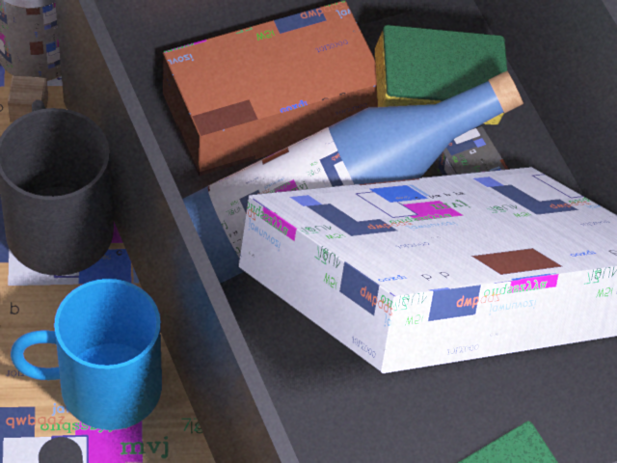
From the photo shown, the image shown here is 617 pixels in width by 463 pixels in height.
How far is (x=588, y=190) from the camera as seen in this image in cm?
189.6

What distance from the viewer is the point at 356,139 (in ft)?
5.819

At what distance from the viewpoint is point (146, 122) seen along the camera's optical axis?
1664 millimetres

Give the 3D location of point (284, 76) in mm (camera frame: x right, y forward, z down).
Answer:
(-20, 1888, -132)

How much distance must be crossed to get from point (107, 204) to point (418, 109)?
0.875ft

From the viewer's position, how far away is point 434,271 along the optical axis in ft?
5.170

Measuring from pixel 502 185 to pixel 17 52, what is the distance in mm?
453

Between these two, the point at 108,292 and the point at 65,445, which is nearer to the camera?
the point at 65,445

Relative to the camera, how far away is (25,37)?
1.902m

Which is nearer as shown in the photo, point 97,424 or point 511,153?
point 97,424

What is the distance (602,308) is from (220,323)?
293 millimetres

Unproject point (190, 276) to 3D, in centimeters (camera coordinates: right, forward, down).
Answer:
(-8.7, 162.3, 3.3)

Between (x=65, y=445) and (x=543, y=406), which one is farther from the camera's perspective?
(x=543, y=406)

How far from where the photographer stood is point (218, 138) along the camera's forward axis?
1.865 metres

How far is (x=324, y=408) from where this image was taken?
1781mm

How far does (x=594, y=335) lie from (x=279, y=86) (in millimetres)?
388

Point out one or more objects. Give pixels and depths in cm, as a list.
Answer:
- sponge [434, 65]: 186.6 cm
- bottle [343, 161]: 177.1 cm

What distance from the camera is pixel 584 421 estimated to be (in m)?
1.784
